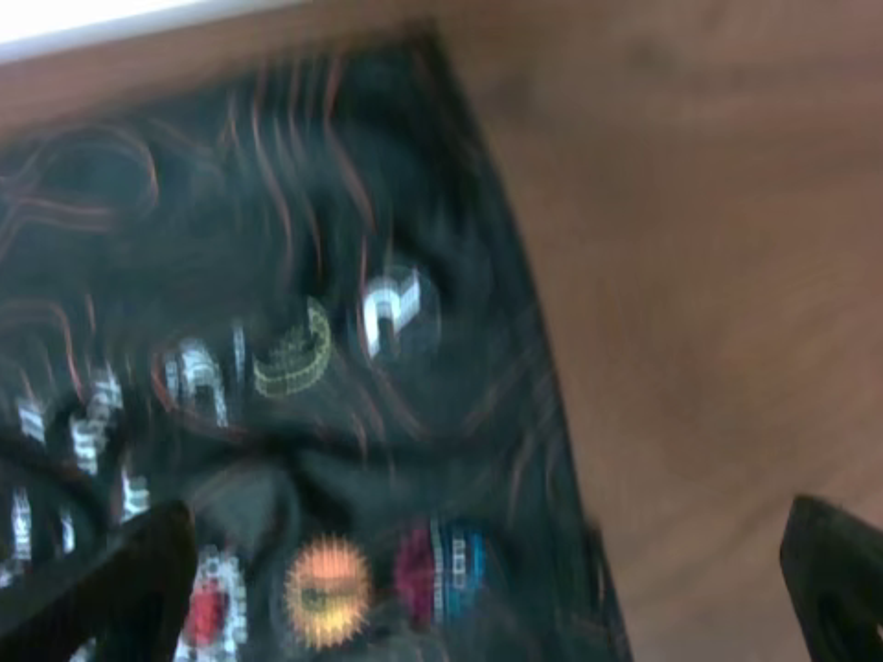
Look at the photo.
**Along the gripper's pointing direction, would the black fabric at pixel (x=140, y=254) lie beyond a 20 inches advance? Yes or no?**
no

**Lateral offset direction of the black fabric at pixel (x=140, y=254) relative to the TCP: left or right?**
left

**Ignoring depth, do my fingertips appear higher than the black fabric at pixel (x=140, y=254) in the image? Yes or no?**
no

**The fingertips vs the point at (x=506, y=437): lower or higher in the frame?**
lower

